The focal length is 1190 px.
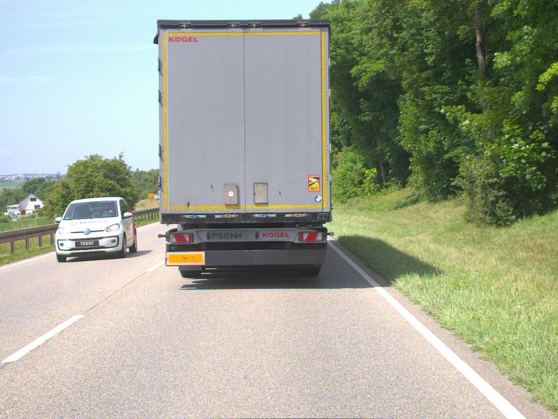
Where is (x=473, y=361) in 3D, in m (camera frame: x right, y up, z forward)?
(1.72, -1.34, 10.57)

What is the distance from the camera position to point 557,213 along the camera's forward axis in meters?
35.5

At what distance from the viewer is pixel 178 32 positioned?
55.9ft

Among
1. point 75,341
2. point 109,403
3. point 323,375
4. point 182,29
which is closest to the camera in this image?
point 109,403

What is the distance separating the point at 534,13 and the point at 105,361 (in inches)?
725

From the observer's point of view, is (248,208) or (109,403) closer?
(109,403)

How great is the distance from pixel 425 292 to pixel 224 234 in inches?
120

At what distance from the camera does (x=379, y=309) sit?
49.7ft

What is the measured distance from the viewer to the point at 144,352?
1112 cm

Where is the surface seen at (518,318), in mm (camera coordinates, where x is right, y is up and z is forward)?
(2576, -1164, 12835)

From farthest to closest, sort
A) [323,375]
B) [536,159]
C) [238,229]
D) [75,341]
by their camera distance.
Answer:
[536,159]
[238,229]
[75,341]
[323,375]

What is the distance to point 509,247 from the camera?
1087 inches

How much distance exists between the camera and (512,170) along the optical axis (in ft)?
115

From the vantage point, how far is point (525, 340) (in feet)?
34.4

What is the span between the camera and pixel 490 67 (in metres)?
45.9

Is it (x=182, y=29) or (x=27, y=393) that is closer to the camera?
(x=27, y=393)

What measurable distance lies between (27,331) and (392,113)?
209ft

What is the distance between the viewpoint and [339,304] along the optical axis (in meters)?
15.6

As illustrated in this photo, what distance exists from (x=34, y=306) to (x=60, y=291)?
2388mm

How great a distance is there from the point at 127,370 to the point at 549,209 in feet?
90.1

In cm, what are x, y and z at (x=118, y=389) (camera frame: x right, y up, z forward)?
(-122, -136, 908)

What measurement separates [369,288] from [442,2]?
27908 millimetres

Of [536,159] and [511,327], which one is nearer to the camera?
[511,327]
